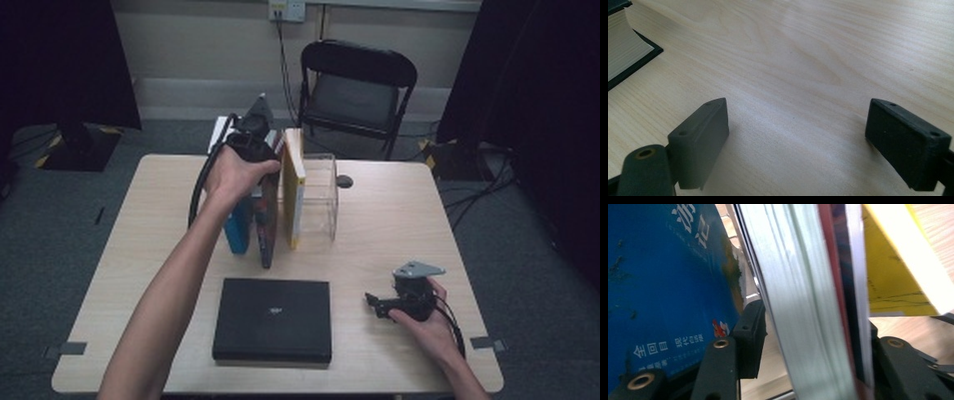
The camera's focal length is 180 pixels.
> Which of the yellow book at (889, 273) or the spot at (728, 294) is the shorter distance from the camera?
the yellow book at (889, 273)
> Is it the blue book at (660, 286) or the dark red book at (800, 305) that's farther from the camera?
the blue book
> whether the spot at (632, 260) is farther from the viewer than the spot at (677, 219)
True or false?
false
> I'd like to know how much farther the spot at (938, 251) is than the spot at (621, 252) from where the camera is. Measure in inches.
roughly 11.2 in
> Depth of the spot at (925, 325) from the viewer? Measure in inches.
roughly 13.3 in
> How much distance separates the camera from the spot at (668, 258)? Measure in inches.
roughly 3.9 in
